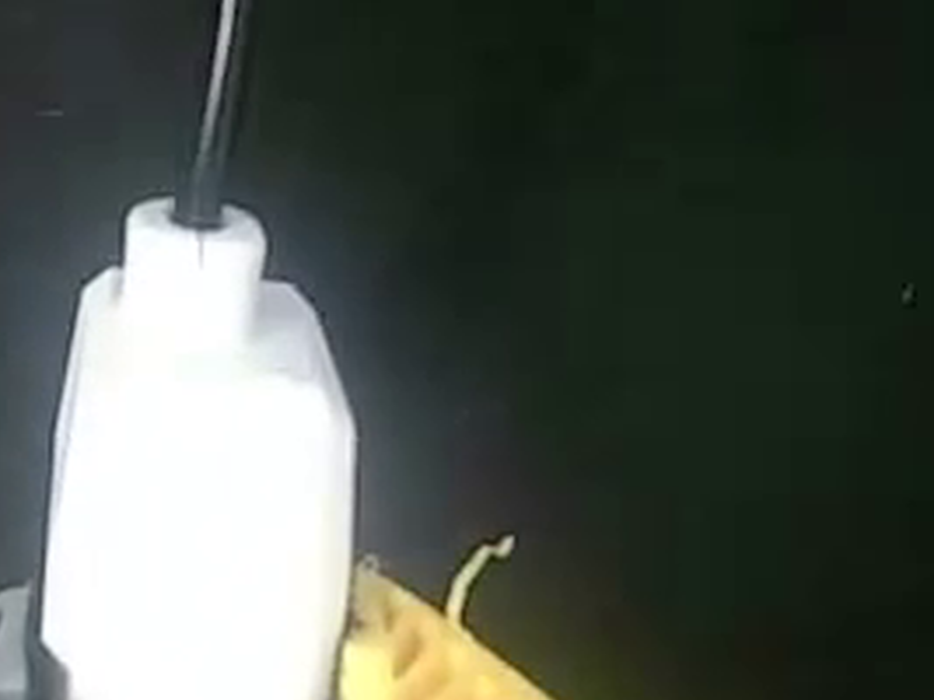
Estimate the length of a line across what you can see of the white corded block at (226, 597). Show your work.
Real span ≈ 2.3 cm
Opposite edges: (47, 582), (343, 608)
Span in the image = √((343 - 47)² + (608 - 582)²) = 297 px
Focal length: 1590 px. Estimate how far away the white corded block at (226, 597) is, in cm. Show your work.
Depth = focal length × real span / span in the image = 1590 × 2.3 / 297 = 12.3 cm
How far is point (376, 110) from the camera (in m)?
0.161
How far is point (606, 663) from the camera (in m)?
0.182
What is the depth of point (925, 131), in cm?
16.2
